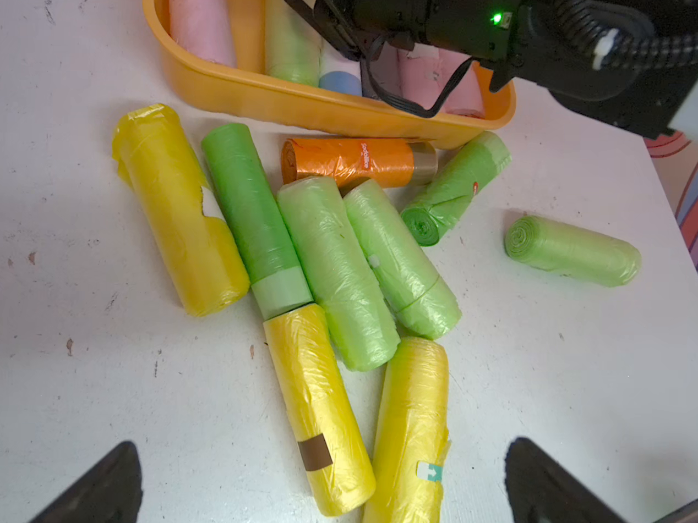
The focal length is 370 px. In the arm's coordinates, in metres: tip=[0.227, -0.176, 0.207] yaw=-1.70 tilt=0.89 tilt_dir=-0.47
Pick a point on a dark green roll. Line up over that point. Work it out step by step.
Dark green roll: at (249, 208)
Going straight down, the gripper lands at: (216, 425)
Error right in the image ≈ 0.007 m
Error up in the image ≈ 0.142 m
Image right, in the arm's axes = (cos(yaw), sin(yaw)) = (cos(-1.70), sin(-1.70)) = (-0.129, -0.992)
Image up, in the arm's axes = (-sin(yaw), cos(yaw)) = (0.992, -0.129)
Move = error right * image right + error up * image up = 0.007 * (-0.129, -0.992) + 0.142 * (0.992, -0.129) = (0.140, -0.025) m
Goal = tip + move = (0.227, -0.176) + (0.140, -0.025) = (0.367, -0.201) m
Length of the move = sqrt(0.140^2 + (-0.025)^2) = 0.142 m
Lined up already (within 0.02 m)? 0.142 >= 0.02, so no
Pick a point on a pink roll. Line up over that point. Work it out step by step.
Pink roll: at (201, 32)
Going straight down, the gripper lands at: (216, 425)
Error right in the image ≈ -0.043 m
Error up in the image ≈ 0.273 m
Image right, in the arm's axes = (cos(yaw), sin(yaw)) = (cos(-1.70), sin(-1.70)) = (-0.129, -0.992)
Image up, in the arm's axes = (-sin(yaw), cos(yaw)) = (0.992, -0.129)
Move = error right * image right + error up * image up = -0.043 * (-0.129, -0.992) + 0.273 * (0.992, -0.129) = (0.276, 0.007) m
Goal = tip + move = (0.227, -0.176) + (0.276, 0.007) = (0.503, -0.169) m
Length of the move = sqrt(0.276^2 + 0.007^2) = 0.276 m
Lined up already (within 0.02 m)? 0.276 >= 0.02, so no
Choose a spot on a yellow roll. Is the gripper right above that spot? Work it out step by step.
Yellow roll: at (153, 153)
Going straight down, the gripper lands at: (216, 425)
Error right in the image ≈ -0.063 m
Error up in the image ≈ 0.166 m
Image right, in the arm's axes = (cos(yaw), sin(yaw)) = (cos(-1.70), sin(-1.70)) = (-0.129, -0.992)
Image up, in the arm's axes = (-sin(yaw), cos(yaw)) = (0.992, -0.129)
Move = error right * image right + error up * image up = -0.063 * (-0.129, -0.992) + 0.166 * (0.992, -0.129) = (0.173, 0.041) m
Goal = tip + move = (0.227, -0.176) + (0.173, 0.041) = (0.400, -0.135) m
Length of the move = sqrt(0.173^2 + 0.041^2) = 0.178 m
Lined up (within 0.02 m)? 0.178 >= 0.02, so no
